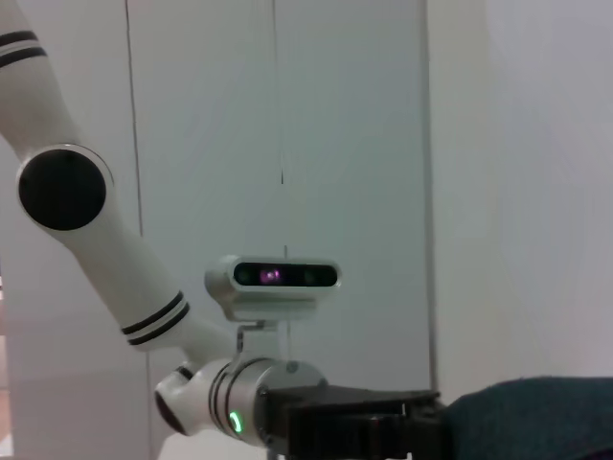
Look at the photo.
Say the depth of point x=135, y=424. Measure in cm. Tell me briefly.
I'd say 156 centimetres.
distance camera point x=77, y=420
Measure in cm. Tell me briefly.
Estimated at 156 centimetres.
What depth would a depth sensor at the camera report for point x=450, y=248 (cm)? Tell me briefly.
132 centimetres, roughly.
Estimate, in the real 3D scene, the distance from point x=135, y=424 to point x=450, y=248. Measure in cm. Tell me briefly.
It's about 95 centimetres.
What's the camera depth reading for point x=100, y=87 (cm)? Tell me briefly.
I'd say 144 centimetres.
